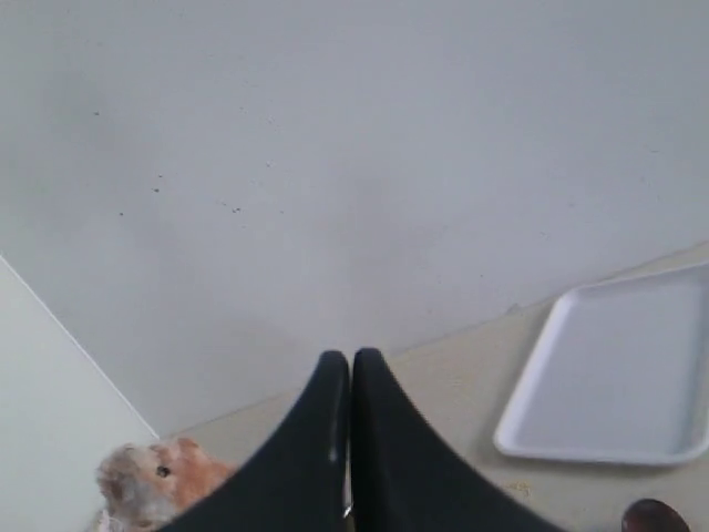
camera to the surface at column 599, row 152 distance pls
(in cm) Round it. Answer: 62 centimeters
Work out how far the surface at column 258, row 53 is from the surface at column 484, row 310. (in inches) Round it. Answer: 18 inches
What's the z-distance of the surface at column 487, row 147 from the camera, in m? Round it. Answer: 0.66 meters
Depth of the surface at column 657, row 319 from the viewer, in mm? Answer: 571 millimeters
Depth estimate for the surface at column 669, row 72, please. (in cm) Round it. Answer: 56 centimeters
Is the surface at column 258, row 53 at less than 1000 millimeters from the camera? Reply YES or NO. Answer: YES
